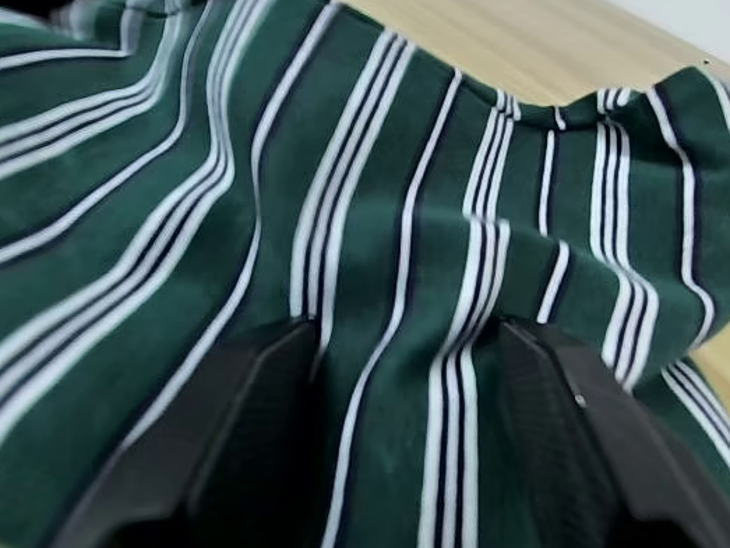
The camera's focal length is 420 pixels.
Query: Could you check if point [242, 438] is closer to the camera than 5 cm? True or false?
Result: False.
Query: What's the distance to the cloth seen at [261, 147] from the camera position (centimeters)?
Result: ~11.2 cm.
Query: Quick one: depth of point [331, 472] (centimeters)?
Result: ~8.1 cm.
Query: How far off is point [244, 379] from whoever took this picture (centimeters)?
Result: ~6.5 cm.
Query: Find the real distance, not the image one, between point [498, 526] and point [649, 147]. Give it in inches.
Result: ~5.0 in.
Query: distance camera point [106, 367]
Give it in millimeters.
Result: ~77 mm.
